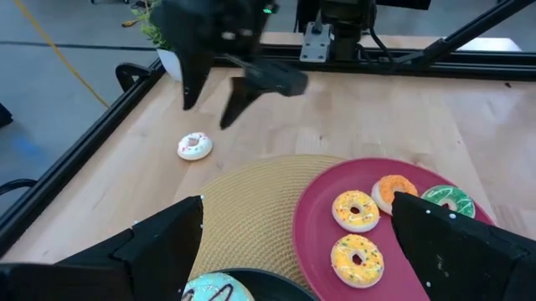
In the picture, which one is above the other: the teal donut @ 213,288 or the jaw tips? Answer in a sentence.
In the picture, the jaw tips are above the teal donut @ 213,288.
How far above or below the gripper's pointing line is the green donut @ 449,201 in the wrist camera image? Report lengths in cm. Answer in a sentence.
According to the wrist camera, the green donut @ 449,201 sits relative to the claw's center line at 8.8 cm down.
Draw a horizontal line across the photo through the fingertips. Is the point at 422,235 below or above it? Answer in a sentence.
In the photo, the point at 422,235 is below the fingertips.
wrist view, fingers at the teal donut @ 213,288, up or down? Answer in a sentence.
The gripper, to aim squarely at the teal donut @ 213,288, must move in the image down.
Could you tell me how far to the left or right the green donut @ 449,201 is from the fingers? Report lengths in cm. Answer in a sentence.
Lining my fingers up with the green donut @ 449,201 takes a sideways move of 17.6 cm right.
